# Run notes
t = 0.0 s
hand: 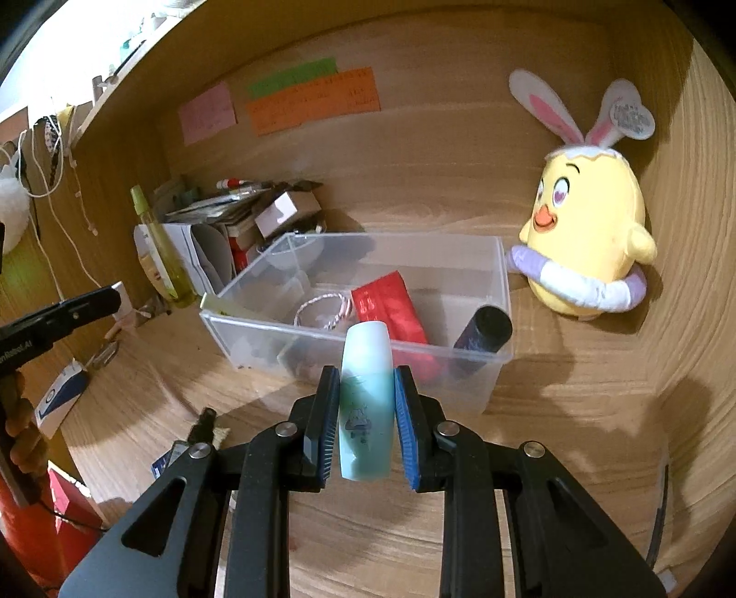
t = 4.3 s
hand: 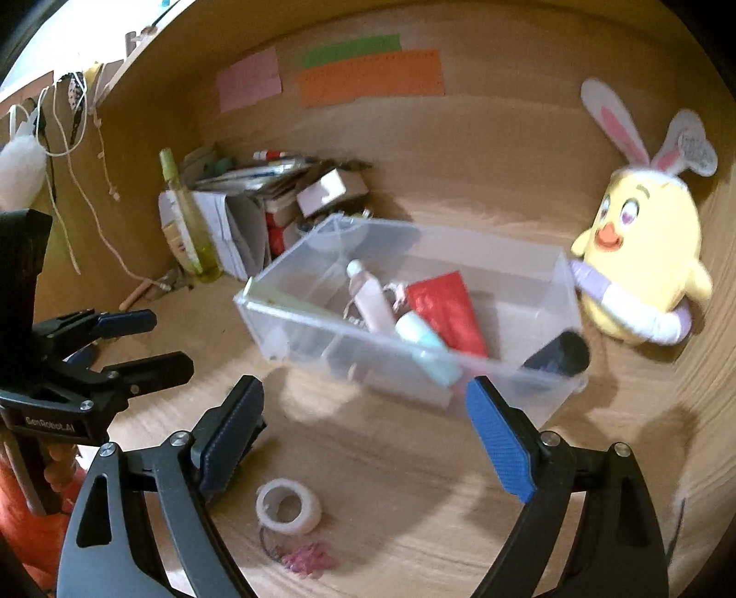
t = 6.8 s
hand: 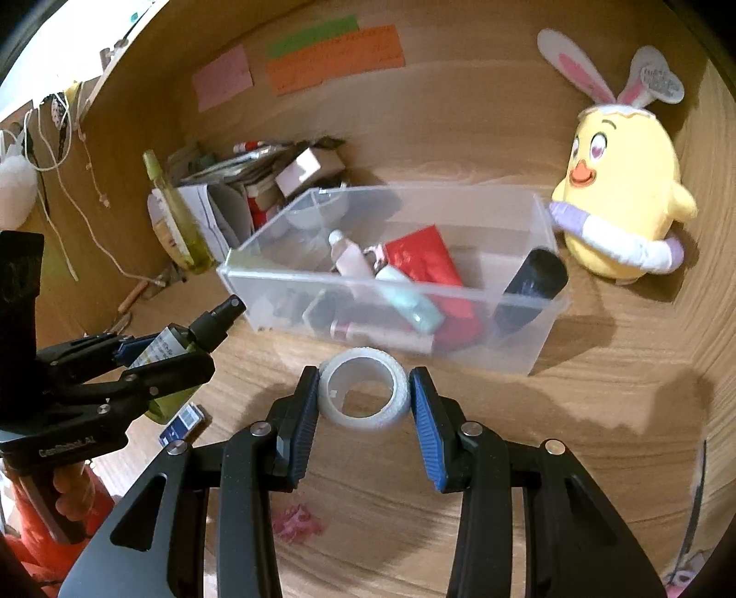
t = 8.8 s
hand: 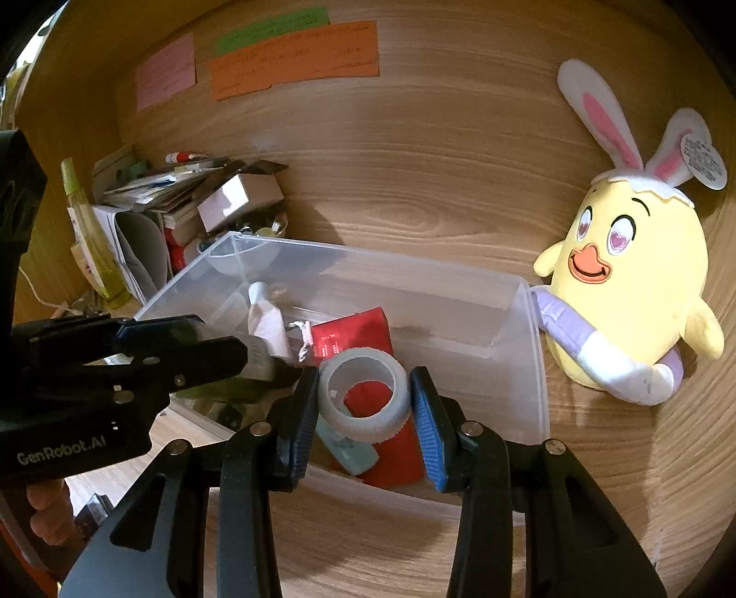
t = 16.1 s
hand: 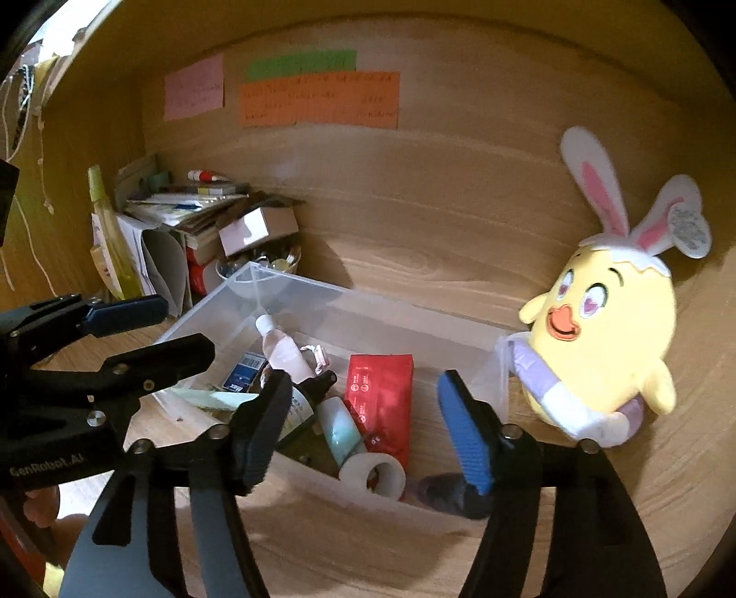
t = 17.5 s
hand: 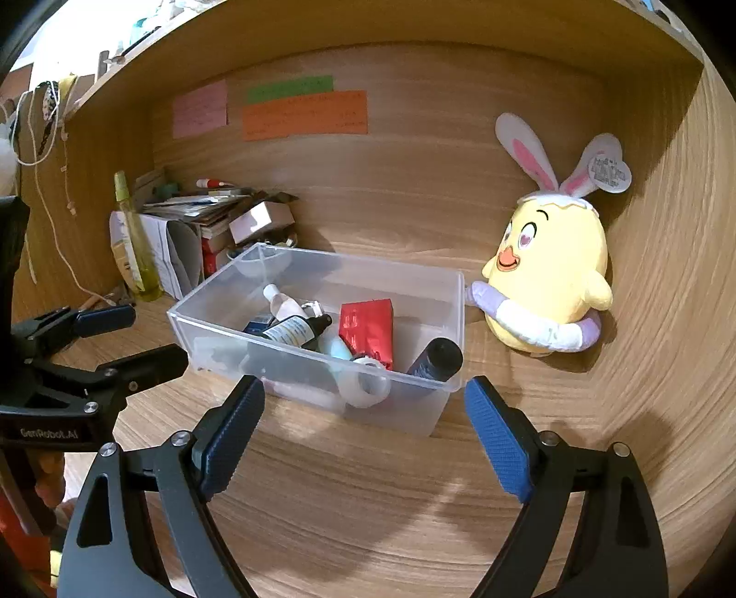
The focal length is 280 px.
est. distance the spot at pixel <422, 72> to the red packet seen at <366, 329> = 12.9 inches
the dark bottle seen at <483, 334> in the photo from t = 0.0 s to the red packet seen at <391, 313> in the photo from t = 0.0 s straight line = 5.2 inches
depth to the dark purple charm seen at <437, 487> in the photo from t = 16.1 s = 5.2 inches
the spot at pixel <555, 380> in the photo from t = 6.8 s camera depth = 6.5 inches
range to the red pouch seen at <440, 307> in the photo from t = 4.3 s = 10.0 inches
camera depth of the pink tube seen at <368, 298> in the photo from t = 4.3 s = 11.5 inches
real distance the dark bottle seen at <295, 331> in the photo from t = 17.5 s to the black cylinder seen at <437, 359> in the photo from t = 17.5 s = 5.1 inches
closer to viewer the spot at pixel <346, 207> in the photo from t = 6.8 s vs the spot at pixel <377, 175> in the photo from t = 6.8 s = the spot at pixel <346, 207> in the photo from t = 6.8 s
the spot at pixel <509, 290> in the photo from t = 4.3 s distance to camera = 11.0 inches
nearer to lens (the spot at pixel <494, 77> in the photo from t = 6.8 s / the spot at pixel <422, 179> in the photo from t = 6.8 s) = the spot at pixel <494, 77> in the photo from t = 6.8 s
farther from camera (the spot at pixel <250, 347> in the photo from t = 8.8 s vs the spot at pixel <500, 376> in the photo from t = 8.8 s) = the spot at pixel <500, 376> in the photo from t = 8.8 s
